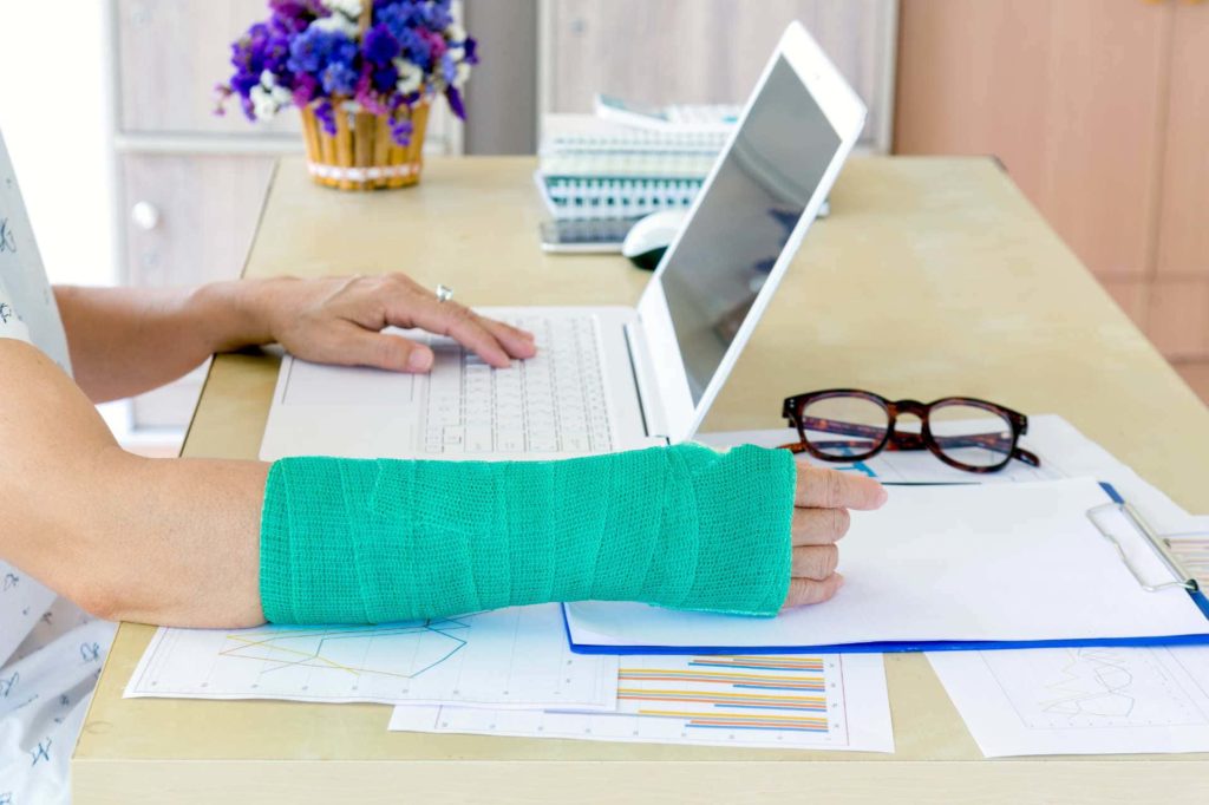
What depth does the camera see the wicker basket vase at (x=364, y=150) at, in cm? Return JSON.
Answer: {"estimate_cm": 182.0}
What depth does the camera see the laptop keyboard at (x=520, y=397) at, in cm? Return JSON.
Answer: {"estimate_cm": 134.5}
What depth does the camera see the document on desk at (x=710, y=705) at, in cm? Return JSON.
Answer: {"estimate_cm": 103.0}
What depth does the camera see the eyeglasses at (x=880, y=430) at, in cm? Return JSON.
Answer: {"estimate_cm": 128.9}
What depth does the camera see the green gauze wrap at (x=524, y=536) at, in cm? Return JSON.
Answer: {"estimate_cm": 105.8}
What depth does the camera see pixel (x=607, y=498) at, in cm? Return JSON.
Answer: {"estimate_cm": 106.6}
